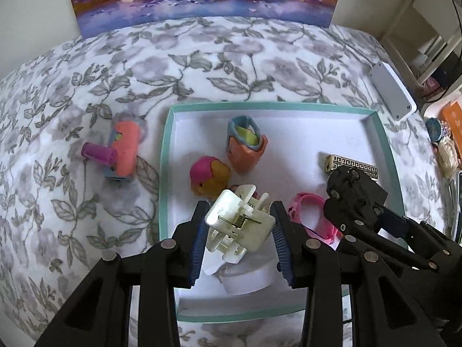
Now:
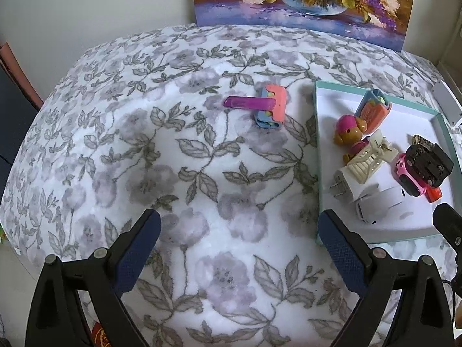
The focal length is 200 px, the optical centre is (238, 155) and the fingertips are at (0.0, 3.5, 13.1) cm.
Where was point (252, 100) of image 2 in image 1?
[97, 150]
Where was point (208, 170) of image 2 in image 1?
[76, 234]
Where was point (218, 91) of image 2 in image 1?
[80, 135]
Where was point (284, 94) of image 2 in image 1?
[135, 131]
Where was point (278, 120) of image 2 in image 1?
[122, 174]
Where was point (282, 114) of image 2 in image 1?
[131, 161]
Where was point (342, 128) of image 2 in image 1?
[194, 180]
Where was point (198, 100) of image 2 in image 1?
[64, 150]
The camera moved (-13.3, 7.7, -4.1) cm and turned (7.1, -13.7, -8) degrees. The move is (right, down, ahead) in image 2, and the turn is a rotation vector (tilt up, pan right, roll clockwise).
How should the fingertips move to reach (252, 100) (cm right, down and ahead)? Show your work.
Match in image 1: (97, 150)
Lens distortion: too large to triangulate
Estimated depth ≈ 26.5 cm
Right of the camera ≈ 2.0 cm
Down from the camera ≈ -7.5 cm
From the fingertips = (right, down, depth) − fingertips = (2.0, -7.5, 26.5) − (0.0, 3.5, 13.1) = (2.0, -11.0, 13.4) cm
Between the fingers? no
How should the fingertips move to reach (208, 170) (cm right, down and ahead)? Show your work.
Match in image 1: (76, 234)
Lens distortion: too large to triangulate
Estimated depth ≈ 24.6 cm
Right of the camera = (x − centre x) × depth / focal length = (208 − 238) × 24.6 / 200 = -3.7 cm
Down from the camera = (y − centre y) × depth / focal length = (170 − 155) × 24.6 / 200 = 1.8 cm
From the fingertips = (right, down, depth) − fingertips = (-3.7, 1.8, 24.6) − (0.0, 3.5, 13.1) = (-3.7, -1.7, 11.5) cm
Between the fingers? no
